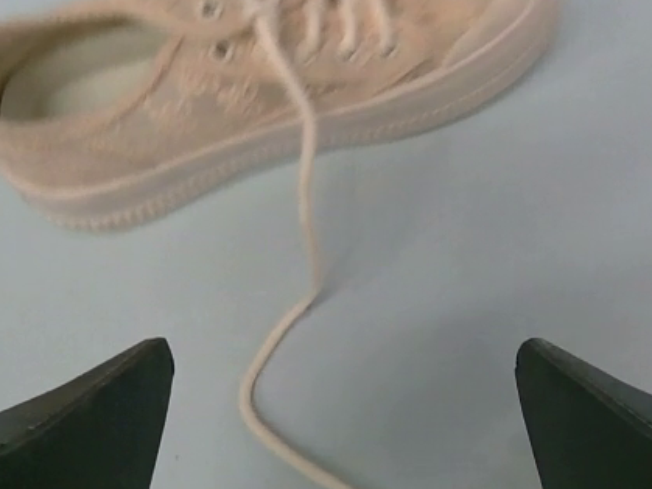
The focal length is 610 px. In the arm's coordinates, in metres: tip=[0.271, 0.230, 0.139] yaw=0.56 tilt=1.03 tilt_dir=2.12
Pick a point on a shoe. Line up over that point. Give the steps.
Shoe: at (361, 25)
Spot straight below the gripper: (339, 358)
Gap right in the picture ≈ 0.008 m
Gap up in the picture ≈ 0.124 m
Picture right, in the arm's axes = (cos(yaw), sin(yaw)) = (cos(0.56), sin(0.56)) = (0.847, 0.531)
Picture up, in the arm's axes = (-sin(yaw), cos(yaw)) = (-0.531, 0.847)
Move = gap right × picture right + gap up × picture up = 0.008 × (0.847, 0.531) + 0.124 × (-0.531, 0.847) = (-0.059, 0.109) m
Target = tip + move = (0.271, 0.230) + (-0.059, 0.109) = (0.212, 0.339) m
Distance to move = √((-0.059)² + 0.109²) = 0.124 m
Lined up already (within 0.02 m)? 0.124 ≥ 0.02, so no
